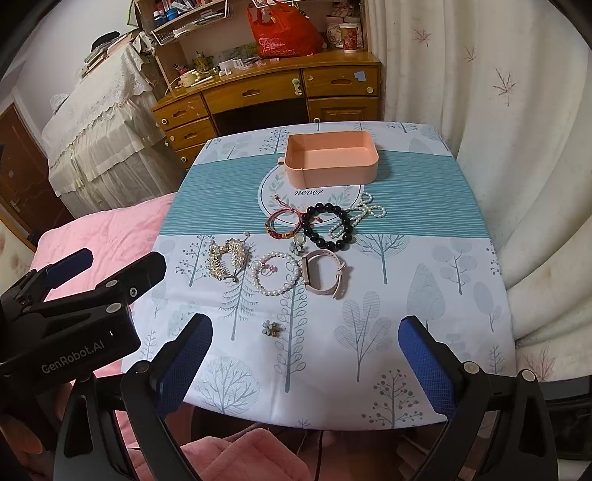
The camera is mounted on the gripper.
Of the spot at pixel x=431, y=277 and the spot at pixel x=212, y=265, the camera is farther from the spot at pixel x=212, y=265.
Of the spot at pixel x=469, y=306 and the spot at pixel x=215, y=63, the camera is farther from the spot at pixel x=215, y=63.
Of the spot at pixel x=178, y=319 and the spot at pixel x=156, y=146, the camera is farther from the spot at pixel x=156, y=146.
Going straight from the spot at pixel x=212, y=265 to the spot at pixel x=178, y=319 covers 0.116 m.
